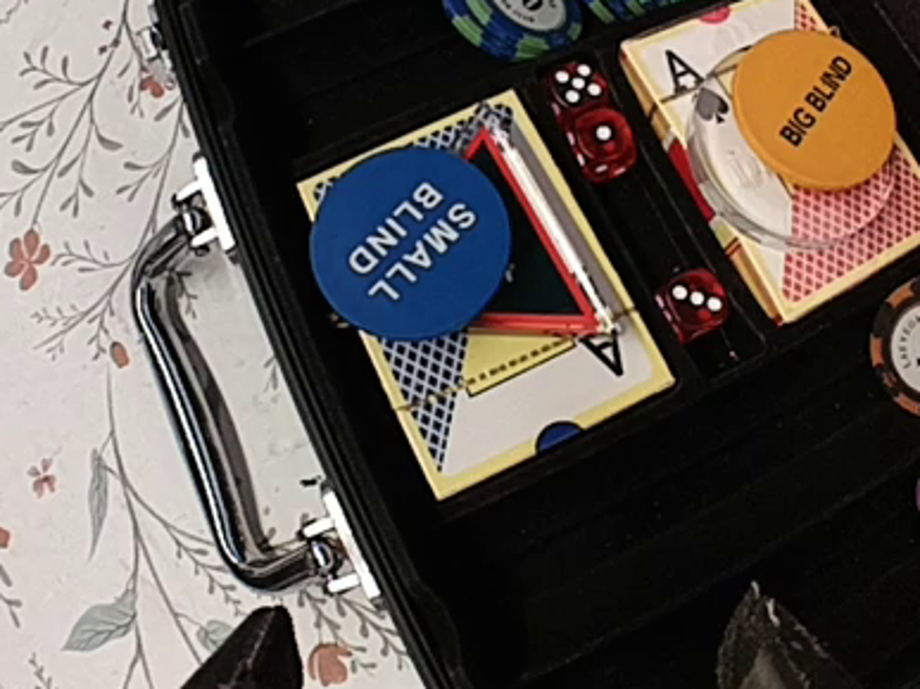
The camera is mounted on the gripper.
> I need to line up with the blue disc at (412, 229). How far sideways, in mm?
left 23mm
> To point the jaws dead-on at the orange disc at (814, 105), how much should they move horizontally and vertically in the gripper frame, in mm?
right 82mm, then up 30mm
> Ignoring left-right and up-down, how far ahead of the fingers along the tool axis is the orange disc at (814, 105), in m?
about 0.137m
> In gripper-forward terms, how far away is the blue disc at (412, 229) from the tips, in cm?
about 11.1cm
